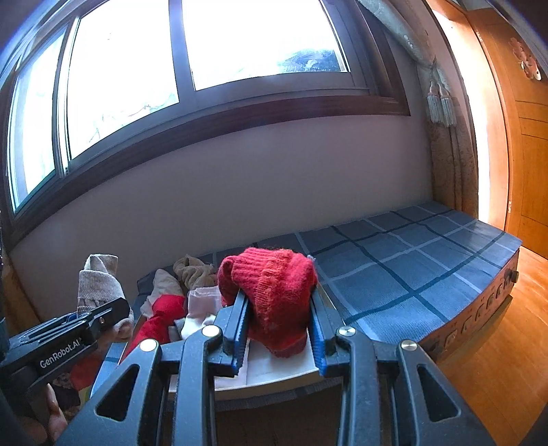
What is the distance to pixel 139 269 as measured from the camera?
18.68 inches

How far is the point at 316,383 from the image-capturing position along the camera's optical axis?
17.0 cm

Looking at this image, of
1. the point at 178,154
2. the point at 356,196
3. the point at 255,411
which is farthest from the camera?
the point at 356,196

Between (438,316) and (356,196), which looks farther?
(356,196)

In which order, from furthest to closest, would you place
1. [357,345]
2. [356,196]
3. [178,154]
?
1. [356,196]
2. [178,154]
3. [357,345]

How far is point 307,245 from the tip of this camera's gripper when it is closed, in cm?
31.7

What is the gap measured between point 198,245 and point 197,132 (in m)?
0.264

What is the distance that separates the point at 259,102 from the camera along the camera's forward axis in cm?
43.9

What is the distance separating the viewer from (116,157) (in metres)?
0.369

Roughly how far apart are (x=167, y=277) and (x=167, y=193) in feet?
0.697

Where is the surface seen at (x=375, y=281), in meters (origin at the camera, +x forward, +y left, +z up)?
(0.295, -0.155, -0.071)

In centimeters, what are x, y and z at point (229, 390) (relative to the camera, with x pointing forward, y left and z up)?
(15.8, 4.5, -15.0)

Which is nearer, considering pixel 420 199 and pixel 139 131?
pixel 139 131

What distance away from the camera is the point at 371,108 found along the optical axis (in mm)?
434

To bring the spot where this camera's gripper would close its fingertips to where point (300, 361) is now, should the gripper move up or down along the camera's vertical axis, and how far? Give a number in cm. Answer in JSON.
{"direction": "down", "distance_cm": 10.1}

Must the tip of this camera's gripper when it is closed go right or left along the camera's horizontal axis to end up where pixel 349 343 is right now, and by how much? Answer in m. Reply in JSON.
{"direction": "right", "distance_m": 0.025}

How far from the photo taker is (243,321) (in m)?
0.081

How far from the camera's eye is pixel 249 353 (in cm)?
22.1

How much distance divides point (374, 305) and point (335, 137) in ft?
1.267

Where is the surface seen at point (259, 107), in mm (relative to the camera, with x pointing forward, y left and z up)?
(400, 35, 278)

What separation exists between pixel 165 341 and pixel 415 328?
0.962ft

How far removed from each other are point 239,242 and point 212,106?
0.346 meters

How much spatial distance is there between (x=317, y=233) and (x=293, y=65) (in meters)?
0.470

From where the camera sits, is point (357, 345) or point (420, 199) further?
point (420, 199)

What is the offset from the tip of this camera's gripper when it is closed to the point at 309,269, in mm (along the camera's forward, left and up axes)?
(-30, -15, 20)

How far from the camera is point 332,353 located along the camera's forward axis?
65 millimetres

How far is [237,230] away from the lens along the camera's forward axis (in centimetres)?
48.7
